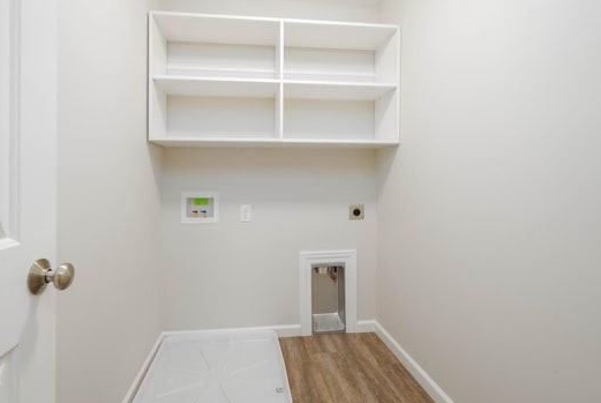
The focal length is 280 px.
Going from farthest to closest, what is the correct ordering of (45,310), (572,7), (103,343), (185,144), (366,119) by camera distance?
(366,119)
(185,144)
(103,343)
(572,7)
(45,310)

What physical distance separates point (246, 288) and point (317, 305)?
0.62 m

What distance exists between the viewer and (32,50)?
0.53 m

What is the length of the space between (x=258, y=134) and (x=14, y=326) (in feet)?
5.65

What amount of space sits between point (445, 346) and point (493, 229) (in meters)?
0.70

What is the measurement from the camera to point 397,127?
6.25ft

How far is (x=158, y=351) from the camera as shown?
1865 millimetres

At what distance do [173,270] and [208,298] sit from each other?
0.33 metres

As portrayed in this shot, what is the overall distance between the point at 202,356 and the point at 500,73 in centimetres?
222

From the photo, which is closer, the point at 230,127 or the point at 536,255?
the point at 536,255

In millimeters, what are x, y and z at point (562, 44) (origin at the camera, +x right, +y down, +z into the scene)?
(842, -511, 956)

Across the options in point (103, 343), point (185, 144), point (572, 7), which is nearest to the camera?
point (572, 7)

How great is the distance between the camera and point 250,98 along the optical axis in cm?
202

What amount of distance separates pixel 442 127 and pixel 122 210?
166cm

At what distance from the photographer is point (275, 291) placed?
2182 mm

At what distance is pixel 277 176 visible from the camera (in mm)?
2137

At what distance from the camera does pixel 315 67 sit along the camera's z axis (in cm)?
209

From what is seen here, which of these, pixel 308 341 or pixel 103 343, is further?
pixel 308 341

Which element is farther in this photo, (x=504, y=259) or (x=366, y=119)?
(x=366, y=119)

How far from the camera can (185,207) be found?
2023 millimetres

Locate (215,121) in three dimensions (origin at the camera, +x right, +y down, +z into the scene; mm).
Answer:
(-624, -579, 1979)

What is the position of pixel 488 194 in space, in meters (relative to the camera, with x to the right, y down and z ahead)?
(0.79, -0.03, 1.25)

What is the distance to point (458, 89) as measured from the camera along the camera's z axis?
140 centimetres
